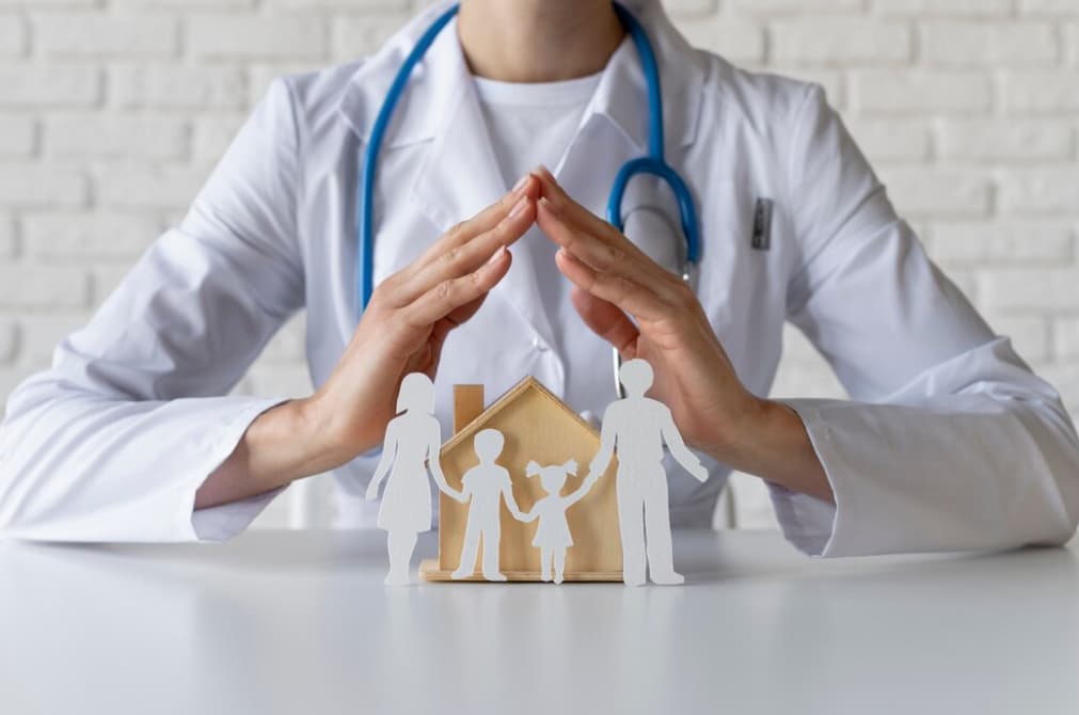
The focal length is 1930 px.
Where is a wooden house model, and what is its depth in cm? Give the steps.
Position in the image: (523, 444)
Opposite edges: (476, 386), (580, 581)
Apparent span = sqrt((580 - 476)**2 + (581 - 386)**2) = 221 px
Actual span ~ 11.4 cm
Distance from the camera = focal length * actual span / apparent span = 1930 * 11.4 / 221 = 99.6 cm
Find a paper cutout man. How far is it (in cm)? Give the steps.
Position in the image: (644, 475)
Opposite edges: (632, 361), (654, 583)
Apparent span = sqrt((654 - 632)**2 + (583 - 361)**2) = 223 px
Actual span ~ 11.3 cm
Distance from the camera = focal length * actual span / apparent span = 1930 * 11.3 / 223 = 97.8 cm
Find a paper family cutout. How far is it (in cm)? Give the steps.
Position in the image: (493, 486)
Opposite edges: (367, 492), (707, 476)
Apparent span = sqrt((707 - 367)**2 + (492 - 476)**2) = 340 px
Actual span ~ 17.4 cm
Distance from the camera = focal length * actual span / apparent span = 1930 * 17.4 / 340 = 98.8 cm
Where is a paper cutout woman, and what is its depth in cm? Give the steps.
Position in the image: (408, 474)
Opposite edges: (397, 584), (418, 372)
Apparent span = sqrt((418 - 397)**2 + (584 - 372)**2) = 213 px
Actual span ~ 10.9 cm
Distance from the camera = focal length * actual span / apparent span = 1930 * 10.9 / 213 = 98.8 cm
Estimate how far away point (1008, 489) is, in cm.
116.5
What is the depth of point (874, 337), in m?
1.37
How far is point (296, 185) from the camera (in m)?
1.37
